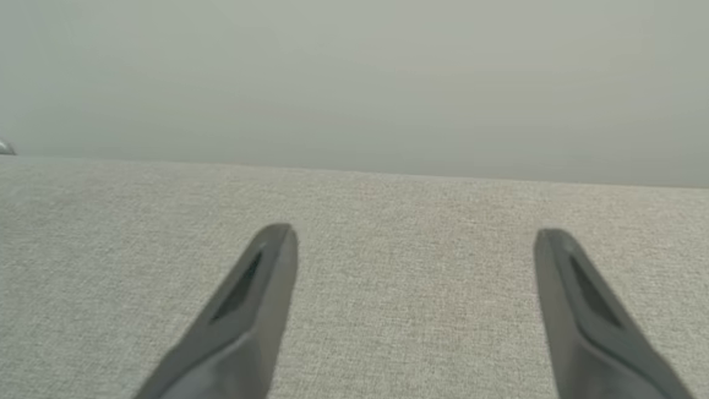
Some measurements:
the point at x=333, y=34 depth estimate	656 mm.
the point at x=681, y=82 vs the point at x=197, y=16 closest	The point at x=681, y=82.
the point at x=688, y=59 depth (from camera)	570 mm.
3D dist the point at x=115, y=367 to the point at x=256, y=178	209 mm.
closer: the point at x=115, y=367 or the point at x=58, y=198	The point at x=115, y=367.
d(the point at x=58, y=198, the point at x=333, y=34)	330 mm.
